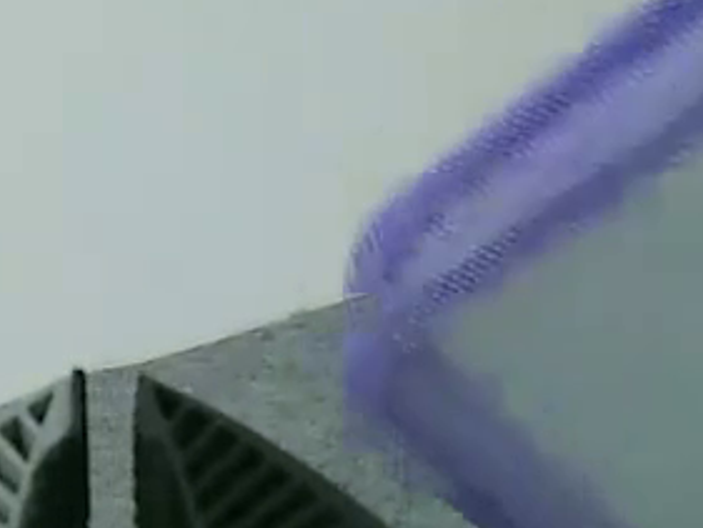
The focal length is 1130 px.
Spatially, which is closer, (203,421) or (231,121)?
(203,421)

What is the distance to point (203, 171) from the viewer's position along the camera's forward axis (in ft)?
1.647

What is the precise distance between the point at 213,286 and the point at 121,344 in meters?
0.054

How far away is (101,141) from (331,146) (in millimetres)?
102

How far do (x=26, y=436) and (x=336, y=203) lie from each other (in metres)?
0.404

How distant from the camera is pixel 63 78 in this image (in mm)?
472

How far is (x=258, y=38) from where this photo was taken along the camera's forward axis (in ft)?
1.568

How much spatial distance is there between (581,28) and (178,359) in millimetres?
233

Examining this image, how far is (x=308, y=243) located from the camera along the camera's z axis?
0.526 meters

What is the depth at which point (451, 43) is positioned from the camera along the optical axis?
0.491 meters

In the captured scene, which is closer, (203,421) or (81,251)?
(203,421)

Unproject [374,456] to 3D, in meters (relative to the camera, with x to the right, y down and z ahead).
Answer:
(0.008, 0.073, 0.437)

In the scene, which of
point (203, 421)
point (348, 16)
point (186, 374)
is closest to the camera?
point (203, 421)

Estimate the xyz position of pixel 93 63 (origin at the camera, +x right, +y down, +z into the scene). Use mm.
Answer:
(-110, -86, 471)

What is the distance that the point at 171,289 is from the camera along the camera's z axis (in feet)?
1.725

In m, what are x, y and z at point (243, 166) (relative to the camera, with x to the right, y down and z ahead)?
(-0.048, -0.044, 0.504)

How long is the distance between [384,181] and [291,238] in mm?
50

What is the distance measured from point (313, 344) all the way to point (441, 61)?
5.40 inches

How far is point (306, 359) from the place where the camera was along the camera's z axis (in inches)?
20.01

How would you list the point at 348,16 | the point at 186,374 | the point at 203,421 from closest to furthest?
the point at 203,421
the point at 348,16
the point at 186,374

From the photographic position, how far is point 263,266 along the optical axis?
0.528 metres

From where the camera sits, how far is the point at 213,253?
0.521m

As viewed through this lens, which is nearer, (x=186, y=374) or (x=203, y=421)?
(x=203, y=421)
